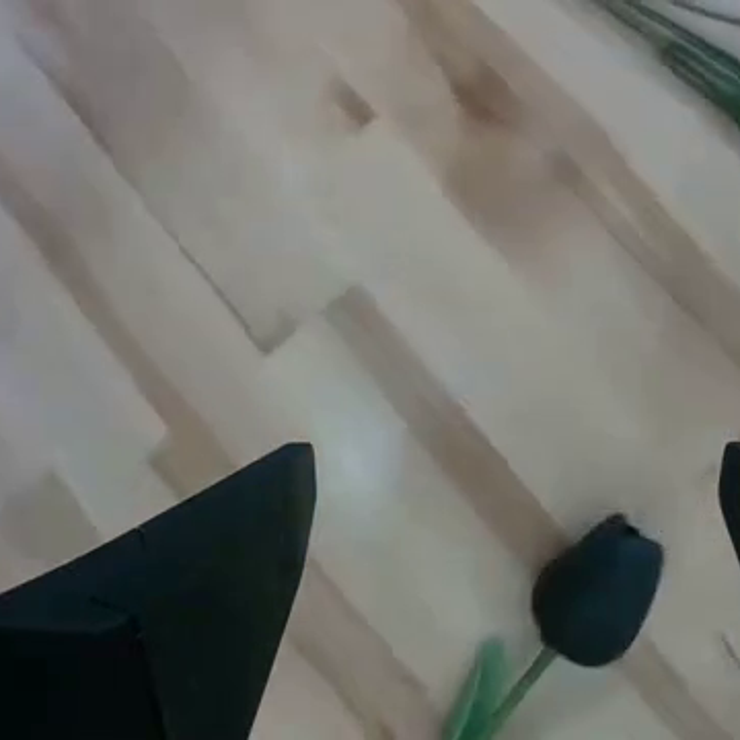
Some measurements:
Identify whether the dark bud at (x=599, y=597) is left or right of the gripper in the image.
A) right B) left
A
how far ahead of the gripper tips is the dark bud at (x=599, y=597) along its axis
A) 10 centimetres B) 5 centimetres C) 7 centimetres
C
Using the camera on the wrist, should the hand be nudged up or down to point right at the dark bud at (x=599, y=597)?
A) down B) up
A
